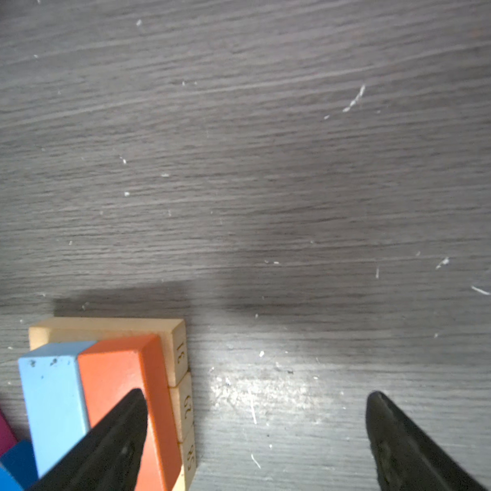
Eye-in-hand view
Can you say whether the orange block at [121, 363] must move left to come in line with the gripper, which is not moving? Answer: no
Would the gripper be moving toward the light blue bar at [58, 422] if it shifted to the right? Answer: no
